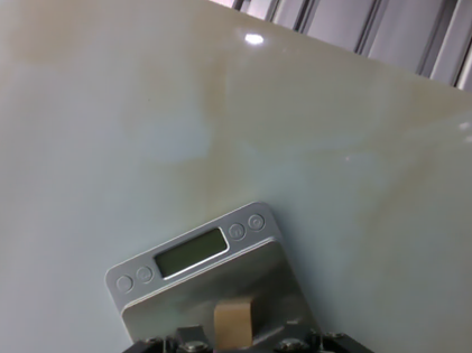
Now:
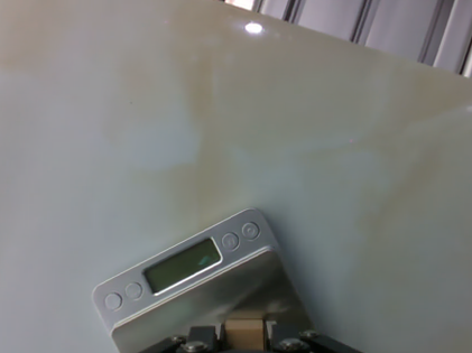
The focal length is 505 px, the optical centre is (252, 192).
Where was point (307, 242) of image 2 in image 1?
[309, 236]
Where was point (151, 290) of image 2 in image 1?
[161, 275]
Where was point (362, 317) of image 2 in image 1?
[358, 308]
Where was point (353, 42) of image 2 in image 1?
[357, 53]
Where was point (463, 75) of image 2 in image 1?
[457, 87]
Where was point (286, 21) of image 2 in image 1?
[296, 31]
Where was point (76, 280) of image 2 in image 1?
[89, 264]
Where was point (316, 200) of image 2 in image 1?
[318, 196]
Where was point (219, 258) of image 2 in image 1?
[225, 246]
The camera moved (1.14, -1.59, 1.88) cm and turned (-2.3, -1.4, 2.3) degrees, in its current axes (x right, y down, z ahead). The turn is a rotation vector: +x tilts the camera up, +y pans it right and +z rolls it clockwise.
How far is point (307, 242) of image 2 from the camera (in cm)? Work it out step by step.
In image 1: (309, 236)
Lens distortion: small
Without the rotation = (309, 236) rotated by (2.3, 1.4, -2.3) degrees = (323, 213)
Shift in y = 213 - 242 = -29 px
Pixels from centre = 213 - 192 = 21 px
Depth = (focal length · move down - pixels from centre · move ahead) / shift = (505 · (-1.59) - 21 · 1.88) / (-29) = (-802.95 - 39.48) / (-29) = -842.43 / (-29) = 29.0 cm
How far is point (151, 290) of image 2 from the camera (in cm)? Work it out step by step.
In image 1: (161, 275)
Lens distortion: small
Without the rotation = (161, 275) rotated by (2.3, 1.4, -2.3) degrees = (177, 257)
Shift in y = 257 - 290 = -33 px
Pixels from centre = 257 - 192 = 65 px
Depth = (focal length · move down - pixels from centre · move ahead) / shift = (505 · (-1.59) - 65 · 1.88) / (-33) = (-802.95 - 122.2) / (-33) = -925.15 / (-33) = 28.0 cm
